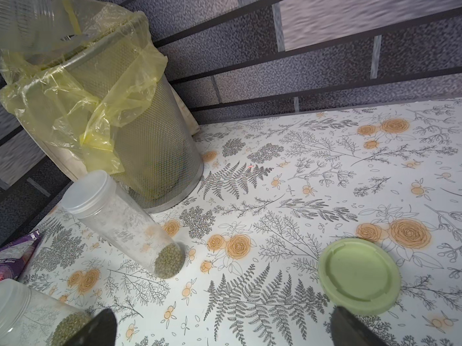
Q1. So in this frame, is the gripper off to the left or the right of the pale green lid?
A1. Left

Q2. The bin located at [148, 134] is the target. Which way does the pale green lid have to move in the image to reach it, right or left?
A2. Left

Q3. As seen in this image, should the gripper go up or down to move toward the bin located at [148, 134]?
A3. Up

